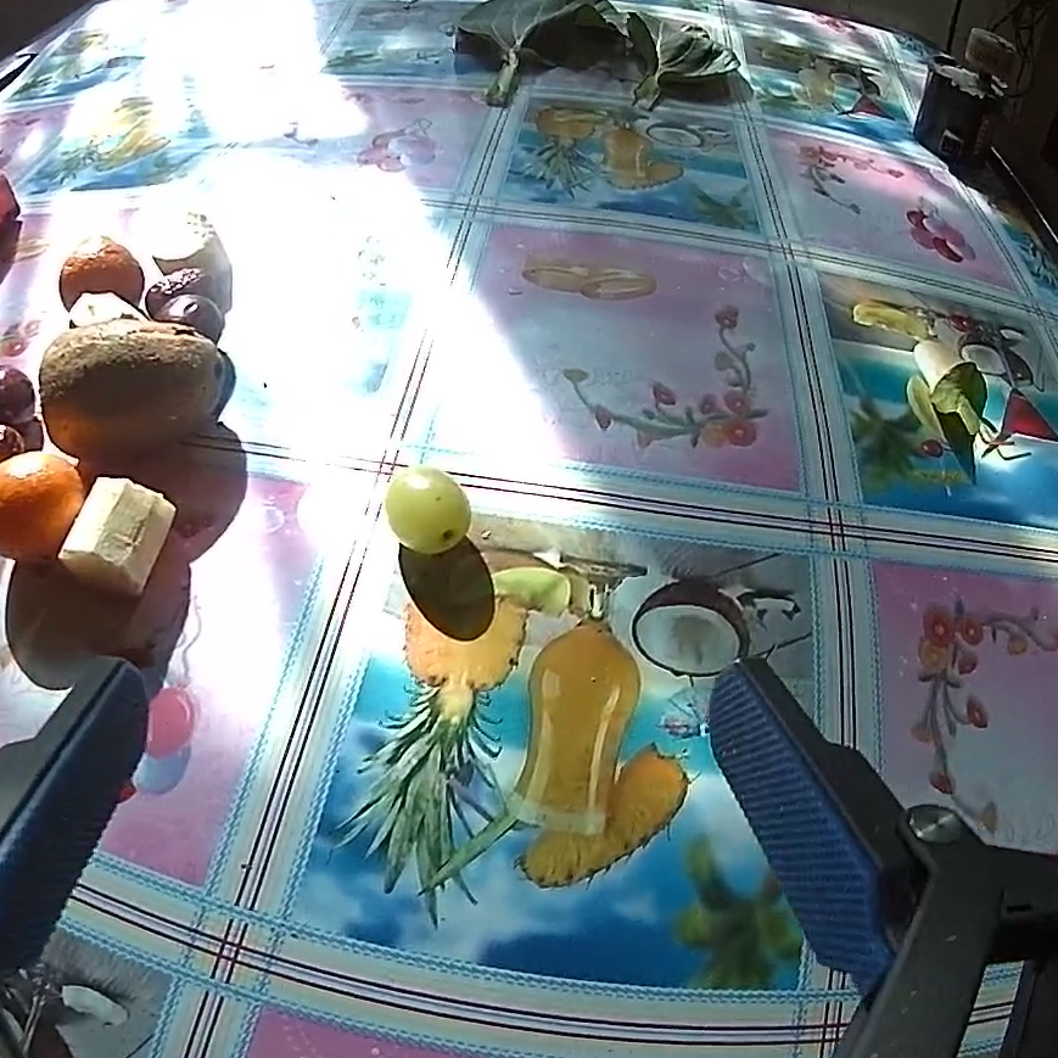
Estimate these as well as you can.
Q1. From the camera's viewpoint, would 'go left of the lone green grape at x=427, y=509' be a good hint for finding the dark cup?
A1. no

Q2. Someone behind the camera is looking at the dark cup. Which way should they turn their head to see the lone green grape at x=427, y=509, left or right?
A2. left

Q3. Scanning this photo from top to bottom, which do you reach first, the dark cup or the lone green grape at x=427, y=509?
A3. the dark cup

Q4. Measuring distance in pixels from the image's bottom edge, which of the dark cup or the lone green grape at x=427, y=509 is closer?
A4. the lone green grape

